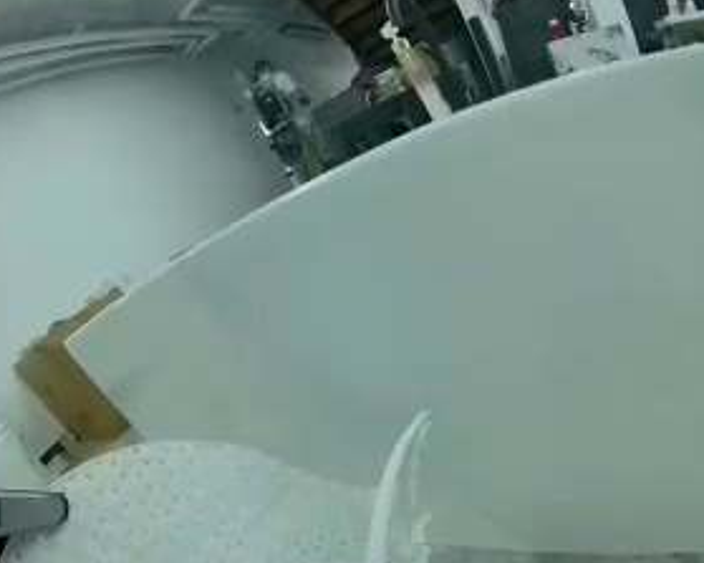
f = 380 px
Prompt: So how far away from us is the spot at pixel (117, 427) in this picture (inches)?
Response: 73 in

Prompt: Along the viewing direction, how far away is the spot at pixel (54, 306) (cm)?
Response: 247 cm

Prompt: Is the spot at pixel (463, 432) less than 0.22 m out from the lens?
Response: no

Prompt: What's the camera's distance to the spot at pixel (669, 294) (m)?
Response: 0.26 m

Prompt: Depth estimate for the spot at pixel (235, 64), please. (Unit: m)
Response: 4.97 m

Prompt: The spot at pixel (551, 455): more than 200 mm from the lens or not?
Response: yes

